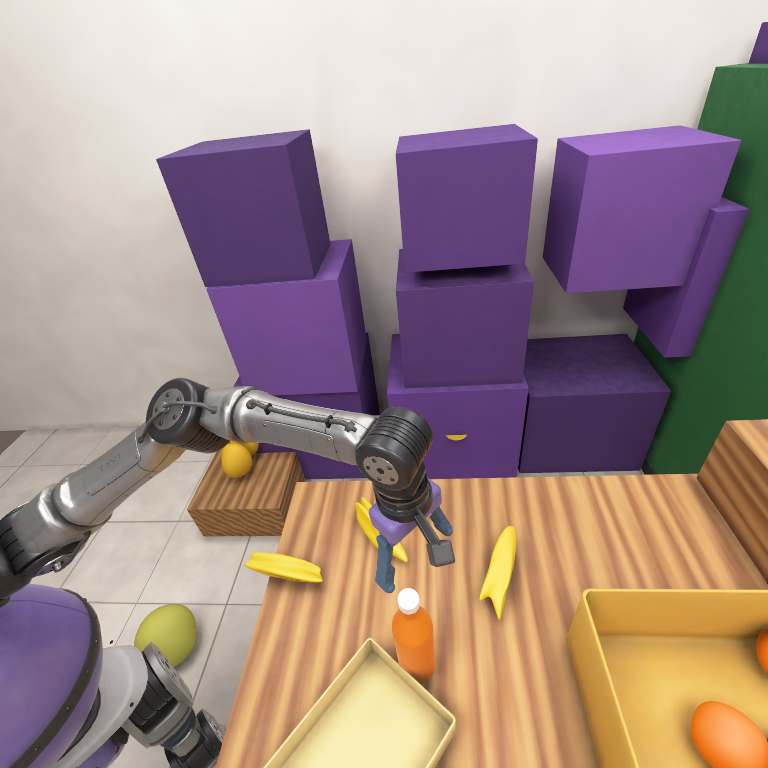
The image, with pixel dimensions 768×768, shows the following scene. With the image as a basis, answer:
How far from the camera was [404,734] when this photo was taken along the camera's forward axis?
728 mm

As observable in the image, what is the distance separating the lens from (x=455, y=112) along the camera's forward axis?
1.674 meters

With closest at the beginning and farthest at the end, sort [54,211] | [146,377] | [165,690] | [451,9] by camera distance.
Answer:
[165,690], [451,9], [54,211], [146,377]

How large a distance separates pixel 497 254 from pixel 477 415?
74.5cm

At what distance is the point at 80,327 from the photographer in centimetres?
240.6

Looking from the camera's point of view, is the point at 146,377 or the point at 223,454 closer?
the point at 223,454

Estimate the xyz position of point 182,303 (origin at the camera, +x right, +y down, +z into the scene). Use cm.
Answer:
(-108.8, -43.5, 227.2)

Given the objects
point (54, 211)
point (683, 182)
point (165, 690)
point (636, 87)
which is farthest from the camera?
point (54, 211)

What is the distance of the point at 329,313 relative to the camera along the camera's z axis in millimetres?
1664

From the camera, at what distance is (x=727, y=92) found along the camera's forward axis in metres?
1.450

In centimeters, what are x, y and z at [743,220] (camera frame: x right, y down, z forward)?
(119.6, -54.4, 139.9)

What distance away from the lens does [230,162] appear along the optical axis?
136.6 centimetres

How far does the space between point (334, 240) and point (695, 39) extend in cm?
151.8

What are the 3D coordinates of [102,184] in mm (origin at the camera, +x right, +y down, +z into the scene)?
(-1286, -911, 1921)

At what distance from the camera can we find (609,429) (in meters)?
1.991

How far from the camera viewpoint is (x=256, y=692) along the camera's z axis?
804mm

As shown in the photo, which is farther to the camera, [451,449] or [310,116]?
[451,449]

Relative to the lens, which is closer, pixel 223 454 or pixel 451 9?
pixel 451 9

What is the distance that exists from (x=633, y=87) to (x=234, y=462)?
7.418 feet

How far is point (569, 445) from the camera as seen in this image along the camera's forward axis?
206.9 centimetres

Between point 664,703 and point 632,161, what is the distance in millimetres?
1444

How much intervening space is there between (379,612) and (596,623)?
0.424 meters

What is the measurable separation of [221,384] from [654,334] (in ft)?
7.600
